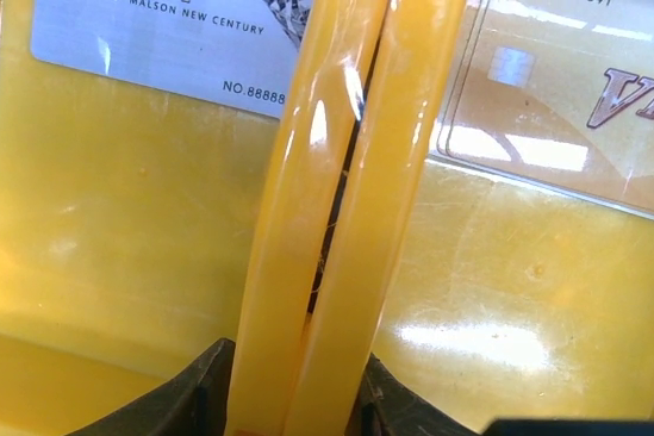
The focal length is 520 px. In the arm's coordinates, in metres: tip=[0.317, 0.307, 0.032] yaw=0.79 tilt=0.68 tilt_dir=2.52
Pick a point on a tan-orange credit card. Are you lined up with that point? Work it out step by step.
Tan-orange credit card: pixel (623, 100)
Where the gripper would land, going straight down: (287, 352)
Gap right in the picture ≈ 0.093 m
Gap up in the picture ≈ 0.071 m
Picture right, in the arm's axes = (cos(yaw), sin(yaw)) = (cos(0.79), sin(0.79)) = (0.704, 0.710)
Picture up, in the arm's axes = (-sin(yaw), cos(yaw)) = (-0.710, 0.704)
Move = gap right × picture right + gap up × picture up = 0.093 × (0.704, 0.710) + 0.071 × (-0.710, 0.704) = (0.015, 0.116) m
Goal = tip + move = (0.317, 0.307) + (0.015, 0.116) = (0.332, 0.423) m
Length of the move = √(0.015² + 0.116²) = 0.117 m
Lined up (within 0.02 m)? 0.117 ≥ 0.02, so no
